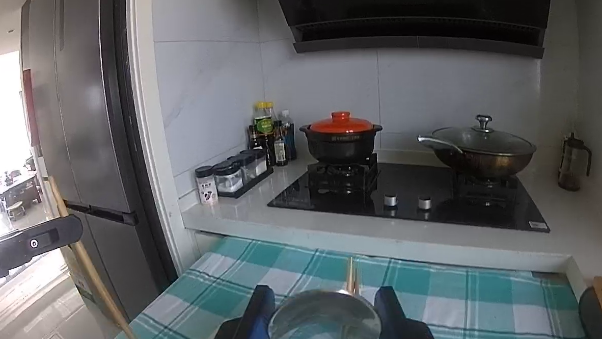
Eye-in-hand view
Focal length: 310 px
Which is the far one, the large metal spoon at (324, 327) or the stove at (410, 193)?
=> It would be the stove.
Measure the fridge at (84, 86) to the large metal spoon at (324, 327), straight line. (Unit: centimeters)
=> Somewhere around 109.9 cm.
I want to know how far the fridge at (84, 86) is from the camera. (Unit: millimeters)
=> The depth is 745 mm.
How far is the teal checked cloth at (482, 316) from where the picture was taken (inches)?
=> 19.4 in, roughly.
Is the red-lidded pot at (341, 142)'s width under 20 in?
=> Yes.
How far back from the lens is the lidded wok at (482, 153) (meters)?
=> Close to 0.678 m.
